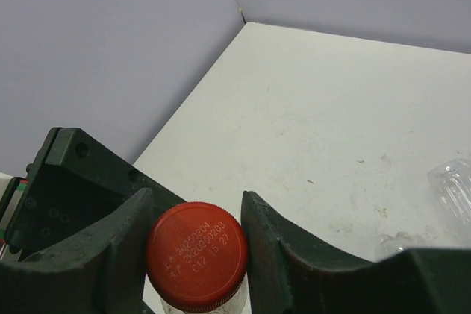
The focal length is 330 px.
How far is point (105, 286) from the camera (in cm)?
7.6
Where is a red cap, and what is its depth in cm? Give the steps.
Pixel: (197, 243)
Edge pixels: (197, 202), (197, 312)
Apparent span = 312 - 202 = 110 px
Actual span ≈ 3.9 cm
Distance = focal length × actual span / apparent span = 330 × 3.9 / 110 = 11.7 cm
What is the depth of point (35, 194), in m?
0.15
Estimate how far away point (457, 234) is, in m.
0.45
